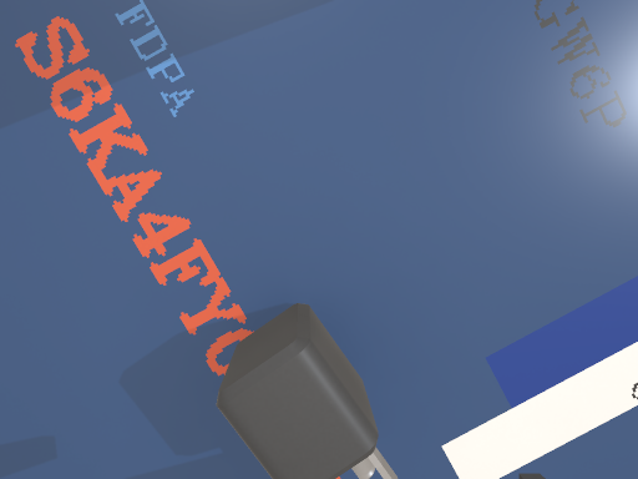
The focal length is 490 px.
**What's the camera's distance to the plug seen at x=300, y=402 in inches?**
3.7 inches

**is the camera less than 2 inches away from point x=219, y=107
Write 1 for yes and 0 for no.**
0

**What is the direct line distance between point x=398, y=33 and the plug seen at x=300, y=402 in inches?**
3.5 inches

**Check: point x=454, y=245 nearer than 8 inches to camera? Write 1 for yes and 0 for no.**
1

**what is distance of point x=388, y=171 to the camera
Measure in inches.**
4.9 inches

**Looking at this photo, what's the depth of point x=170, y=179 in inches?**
4.8 inches

